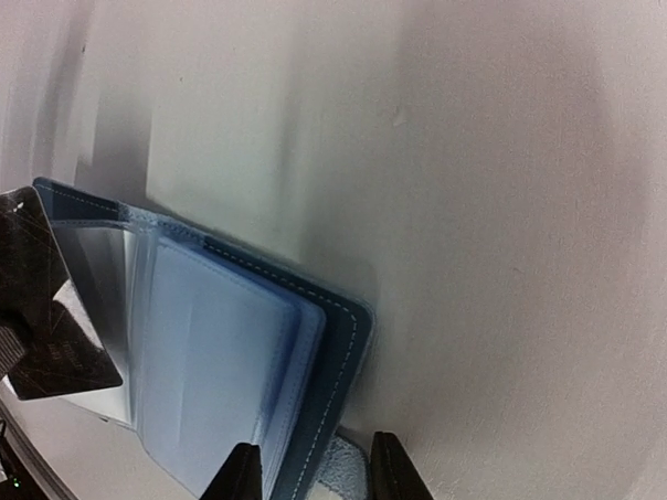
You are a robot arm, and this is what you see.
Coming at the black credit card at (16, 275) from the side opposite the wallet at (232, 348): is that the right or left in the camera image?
left
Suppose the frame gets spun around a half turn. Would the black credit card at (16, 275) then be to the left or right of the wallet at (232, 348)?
right
